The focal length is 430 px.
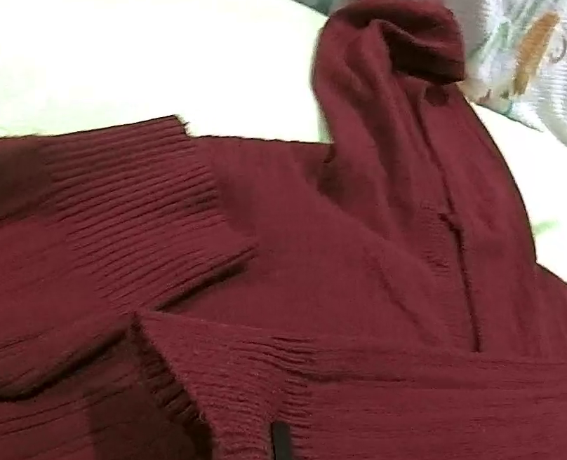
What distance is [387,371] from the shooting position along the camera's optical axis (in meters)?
0.177

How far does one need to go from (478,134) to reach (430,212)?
0.543ft

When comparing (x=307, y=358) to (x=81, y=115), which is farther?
(x=81, y=115)

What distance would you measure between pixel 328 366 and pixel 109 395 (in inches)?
3.32

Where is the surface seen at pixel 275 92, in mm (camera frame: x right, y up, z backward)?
(-4, 96, -291)

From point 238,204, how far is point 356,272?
0.218ft

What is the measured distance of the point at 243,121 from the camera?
26.0cm

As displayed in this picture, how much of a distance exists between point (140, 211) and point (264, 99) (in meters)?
0.144

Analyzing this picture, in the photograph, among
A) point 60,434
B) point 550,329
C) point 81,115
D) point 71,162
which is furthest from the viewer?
point 550,329

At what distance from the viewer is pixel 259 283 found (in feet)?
0.598

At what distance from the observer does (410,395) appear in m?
0.178

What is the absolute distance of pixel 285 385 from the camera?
0.487 ft

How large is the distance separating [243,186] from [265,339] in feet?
0.267

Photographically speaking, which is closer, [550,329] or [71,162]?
[71,162]

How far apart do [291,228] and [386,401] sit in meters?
0.091

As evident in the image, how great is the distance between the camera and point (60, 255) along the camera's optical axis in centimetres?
14.4

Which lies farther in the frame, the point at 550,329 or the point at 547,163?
the point at 547,163

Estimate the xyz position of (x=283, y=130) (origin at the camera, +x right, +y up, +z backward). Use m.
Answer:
(0.000, 0.064, -0.272)

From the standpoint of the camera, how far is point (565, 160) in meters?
0.500

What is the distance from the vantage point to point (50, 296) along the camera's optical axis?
13.2 centimetres

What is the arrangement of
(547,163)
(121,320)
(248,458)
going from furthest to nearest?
(547,163) > (121,320) > (248,458)

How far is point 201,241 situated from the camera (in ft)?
0.568

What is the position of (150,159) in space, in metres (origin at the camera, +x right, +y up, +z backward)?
(-0.056, 0.032, -0.181)
